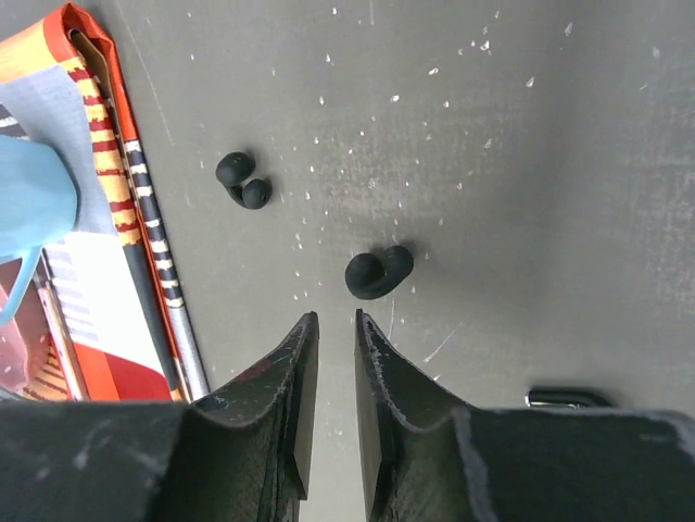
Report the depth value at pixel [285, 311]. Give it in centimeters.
approx. 21.3 cm

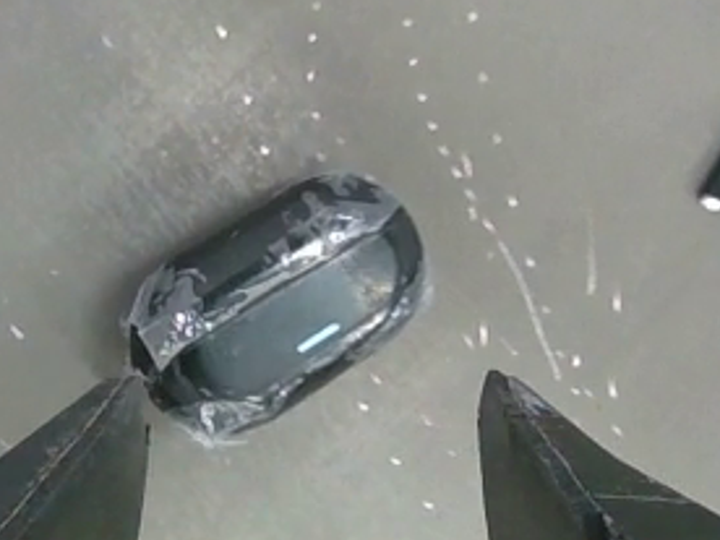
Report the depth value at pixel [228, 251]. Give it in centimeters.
approx. 20.3 cm

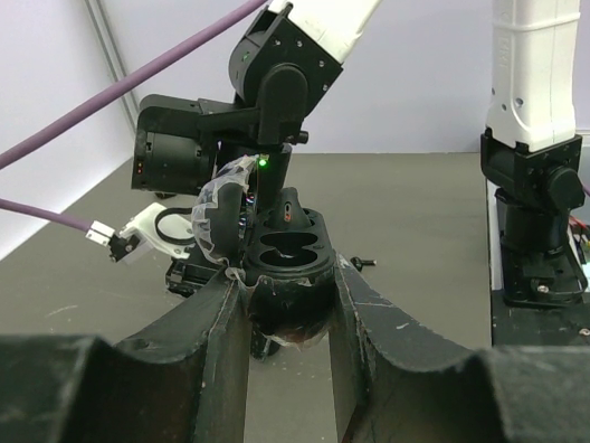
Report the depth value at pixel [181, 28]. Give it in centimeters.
approx. 81.9 cm

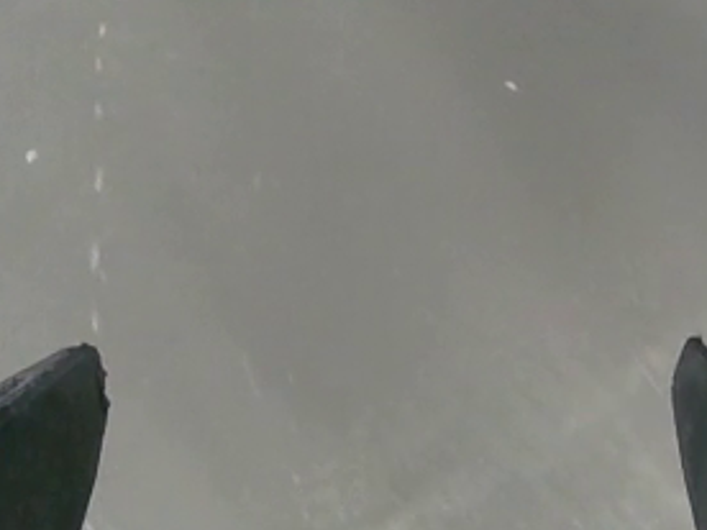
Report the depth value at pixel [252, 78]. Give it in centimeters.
approx. 31.5 cm

